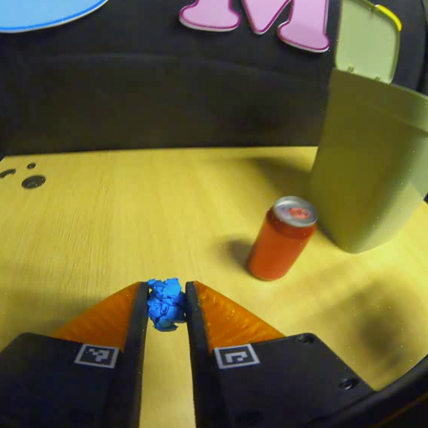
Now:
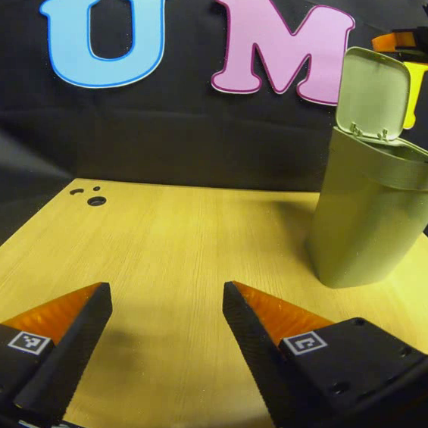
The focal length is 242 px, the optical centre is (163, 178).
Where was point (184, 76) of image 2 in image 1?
[145, 12]
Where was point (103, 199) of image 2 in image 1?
[41, 178]
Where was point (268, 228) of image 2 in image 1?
[257, 189]
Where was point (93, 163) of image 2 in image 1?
[25, 134]
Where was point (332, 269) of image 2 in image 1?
[352, 231]
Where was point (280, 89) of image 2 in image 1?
[260, 28]
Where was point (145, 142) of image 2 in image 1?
[90, 96]
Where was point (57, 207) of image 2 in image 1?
out of view
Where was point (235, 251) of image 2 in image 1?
[228, 220]
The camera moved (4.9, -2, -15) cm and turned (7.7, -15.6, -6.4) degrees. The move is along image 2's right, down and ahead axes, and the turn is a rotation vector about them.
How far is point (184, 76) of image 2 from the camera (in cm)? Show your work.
Match in image 1: (145, 12)
Lens distortion: too large to triangulate
Estimated depth ≈ 51.2 cm
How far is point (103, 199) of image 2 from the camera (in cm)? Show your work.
Match in image 1: (41, 178)
Lens distortion: too large to triangulate
Estimated depth ≈ 66.7 cm
